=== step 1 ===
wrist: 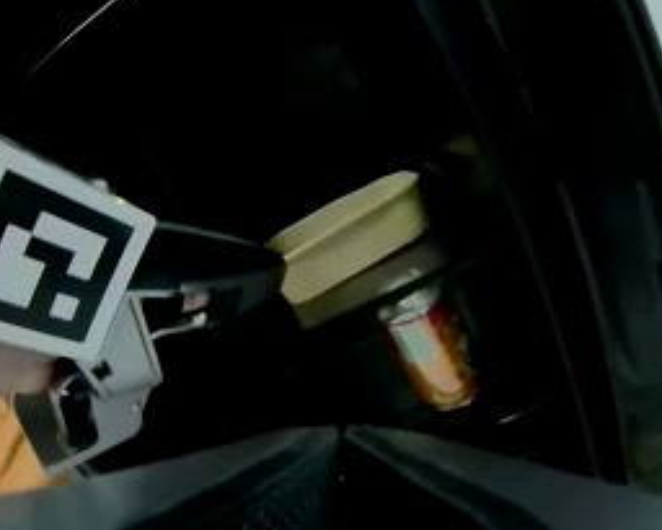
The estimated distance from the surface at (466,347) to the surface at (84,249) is 282mm.
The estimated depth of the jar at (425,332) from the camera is 299mm.
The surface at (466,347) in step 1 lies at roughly 312mm from the camera.
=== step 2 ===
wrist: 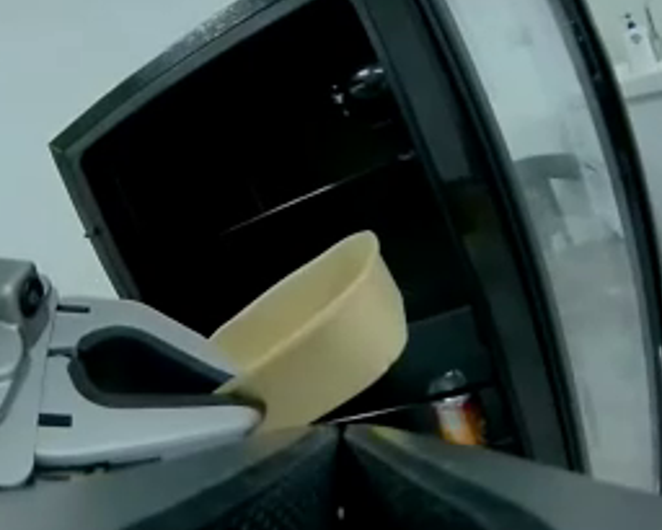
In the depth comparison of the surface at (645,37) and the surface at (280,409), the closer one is the surface at (280,409).
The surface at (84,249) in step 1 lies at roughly 137mm from the camera.
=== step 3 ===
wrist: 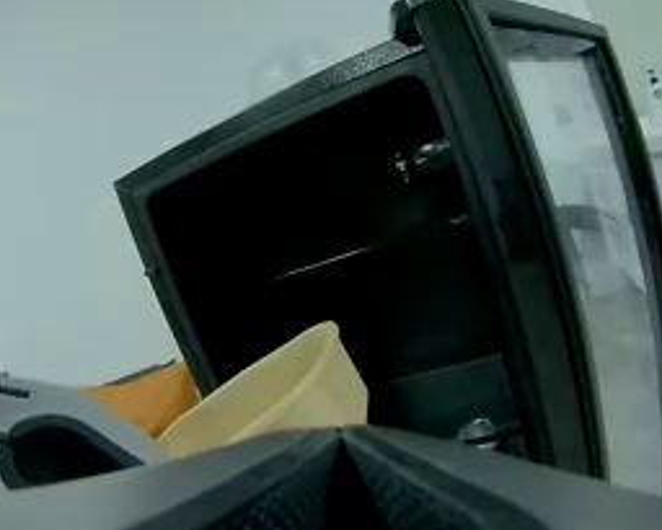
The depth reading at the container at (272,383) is 261mm.
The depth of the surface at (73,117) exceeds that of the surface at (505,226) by 746mm.
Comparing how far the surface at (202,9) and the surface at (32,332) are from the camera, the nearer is the surface at (202,9).
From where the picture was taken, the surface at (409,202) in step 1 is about 321mm away.
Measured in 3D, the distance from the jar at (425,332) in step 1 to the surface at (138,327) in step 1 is 210mm.
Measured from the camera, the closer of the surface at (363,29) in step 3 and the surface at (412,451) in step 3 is the surface at (412,451) in step 3.
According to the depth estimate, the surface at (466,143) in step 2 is 220mm from the camera.
